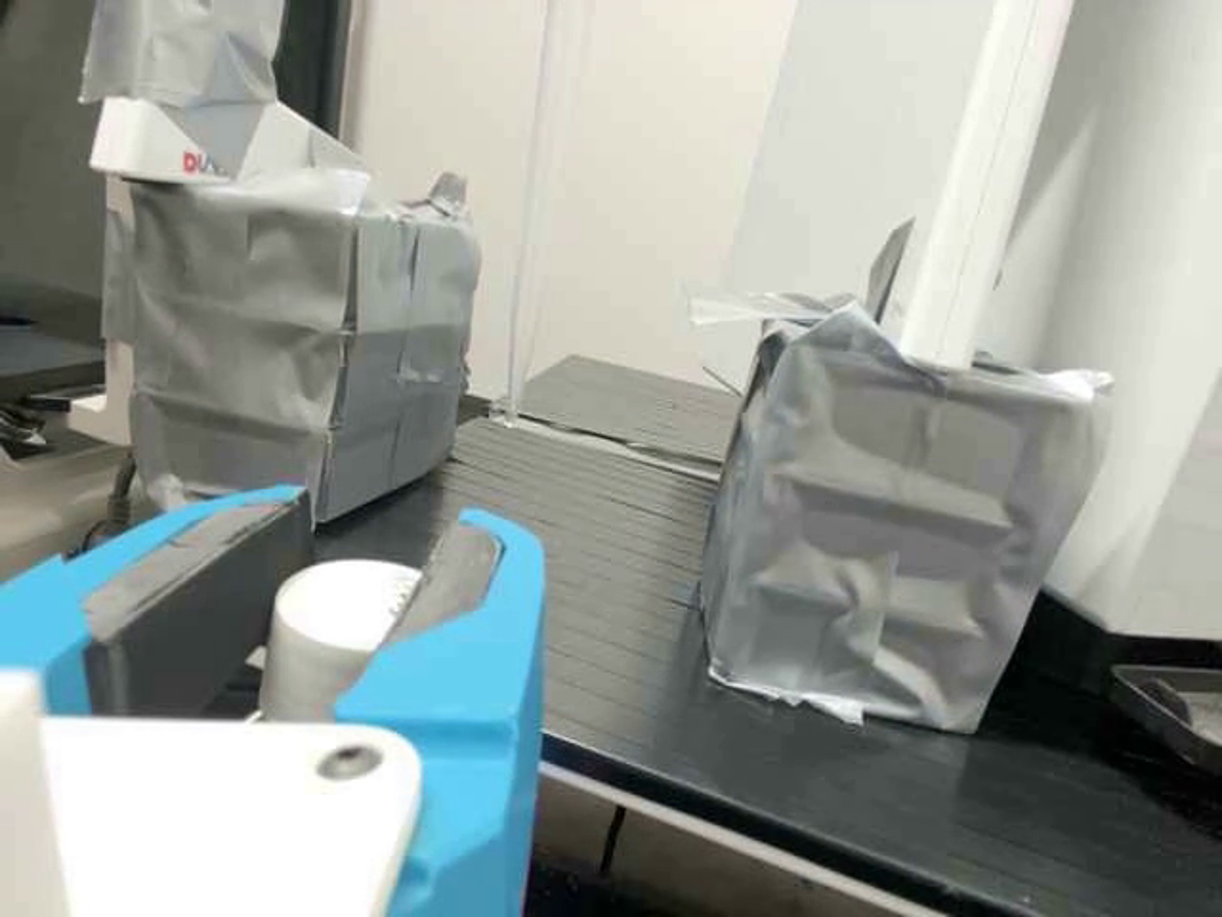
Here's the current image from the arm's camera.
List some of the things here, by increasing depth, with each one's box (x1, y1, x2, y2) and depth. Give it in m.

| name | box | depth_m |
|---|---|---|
| black tray | [1111, 665, 1222, 774] | 0.246 |
| gray taped box | [701, 304, 1109, 732] | 0.253 |
| gray taped box | [80, 0, 284, 107] | 0.279 |
| gray taped box | [103, 168, 479, 522] | 0.293 |

